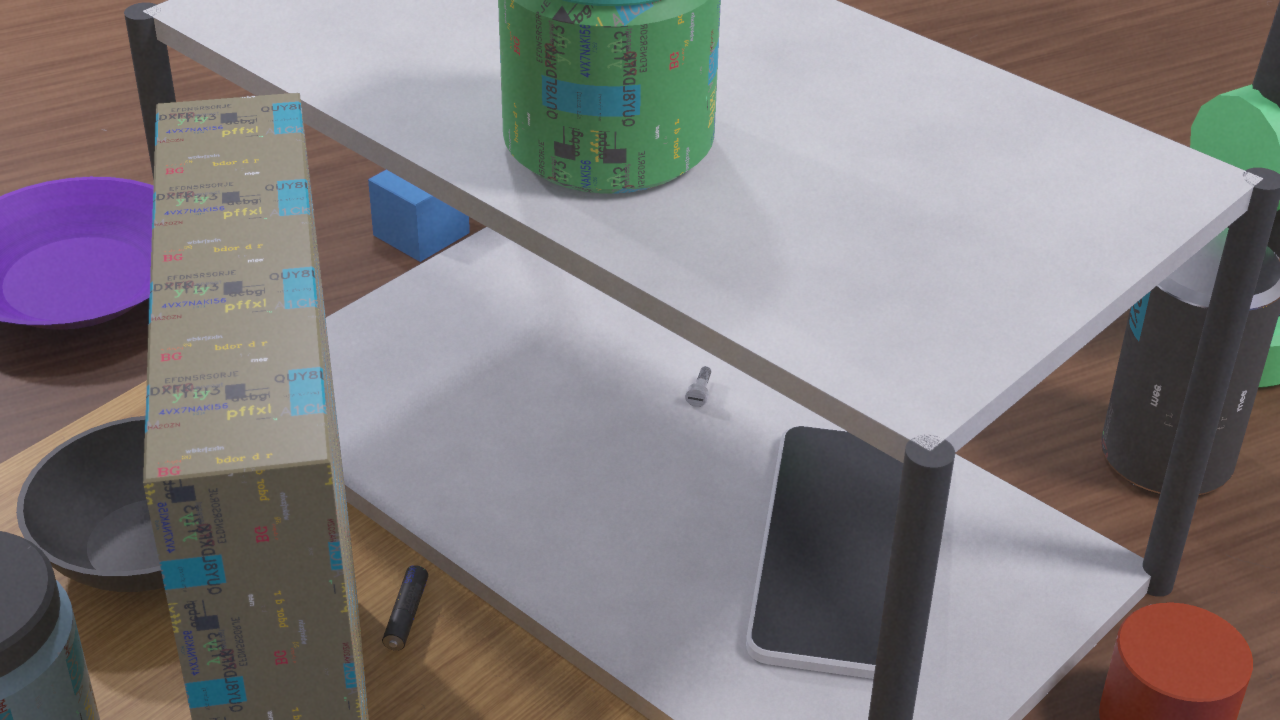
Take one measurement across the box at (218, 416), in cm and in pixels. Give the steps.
Actual size ≈ 5.5 cm
Endpoints: (145, 425), (334, 403)
Size in pixels = √((334 − 145)² + (425 − 403)²) = 190 px
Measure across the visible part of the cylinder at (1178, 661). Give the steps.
Actual size ≈ 5.7 cm
Endpoints: (1111, 661), (1252, 661)
Size in pixels = 1252 − 1111 = 141 px
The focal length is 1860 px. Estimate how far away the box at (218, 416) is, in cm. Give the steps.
Distance = focal length × actual size ÷ size in pixels = 1860 × 5.5 ÷ 190 = 53.8 cm
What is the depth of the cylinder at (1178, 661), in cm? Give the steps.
Distance = focal length × actual size ÷ size in pixels = 1860 × 5.7 ÷ 141 = 75.2 cm
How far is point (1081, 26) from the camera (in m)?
1.29
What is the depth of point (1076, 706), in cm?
80.6
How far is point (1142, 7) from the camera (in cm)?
131.0
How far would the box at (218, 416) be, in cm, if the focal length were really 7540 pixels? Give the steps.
Distance = focal length × actual size ÷ size in pixels = 7540 × 5.5 ÷ 190 = 218.3 cm
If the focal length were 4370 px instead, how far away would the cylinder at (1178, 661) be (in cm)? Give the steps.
Distance = focal length × actual size ÷ size in pixels = 4370 × 5.7 ÷ 141 = 176.7 cm
